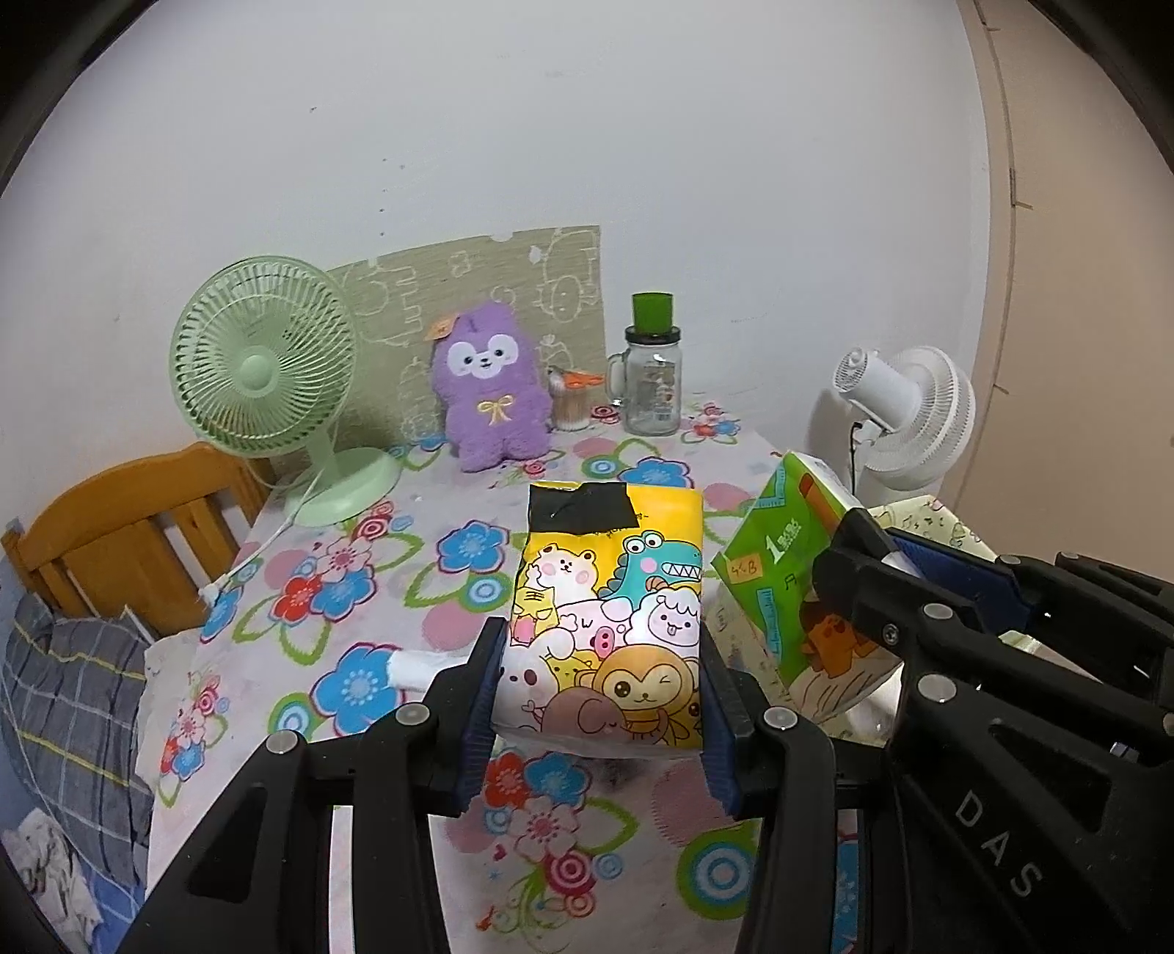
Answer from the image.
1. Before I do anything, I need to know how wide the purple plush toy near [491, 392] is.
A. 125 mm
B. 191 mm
A
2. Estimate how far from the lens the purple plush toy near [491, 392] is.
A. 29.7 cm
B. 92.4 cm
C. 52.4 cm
C
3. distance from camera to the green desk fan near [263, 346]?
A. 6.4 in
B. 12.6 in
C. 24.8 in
B
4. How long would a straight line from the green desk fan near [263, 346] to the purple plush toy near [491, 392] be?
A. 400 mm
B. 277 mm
B
